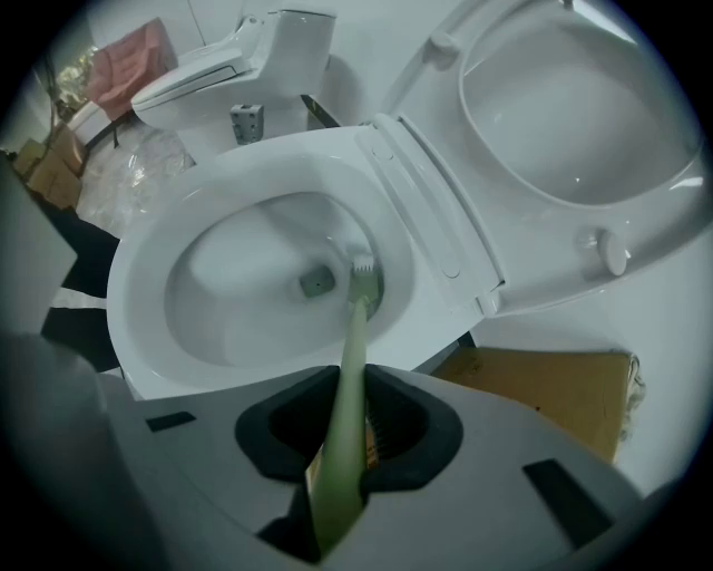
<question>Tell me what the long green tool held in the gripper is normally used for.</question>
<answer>It is normally used for scrubbing toilets clean.</answer>
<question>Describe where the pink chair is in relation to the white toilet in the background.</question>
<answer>The pink chair is next to the background toilet, to its left.</answer>
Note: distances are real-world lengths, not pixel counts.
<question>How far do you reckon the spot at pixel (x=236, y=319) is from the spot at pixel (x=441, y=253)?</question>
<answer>36.0 centimetres</answer>
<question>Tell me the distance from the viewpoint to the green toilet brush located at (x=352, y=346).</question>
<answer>12.0 centimetres</answer>
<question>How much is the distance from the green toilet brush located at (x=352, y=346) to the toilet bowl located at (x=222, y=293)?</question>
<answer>29.4 centimetres</answer>
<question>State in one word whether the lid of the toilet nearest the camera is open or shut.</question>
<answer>Open</answer>
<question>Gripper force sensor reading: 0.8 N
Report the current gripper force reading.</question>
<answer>The gripper force reading is 0.8 N.</answer>
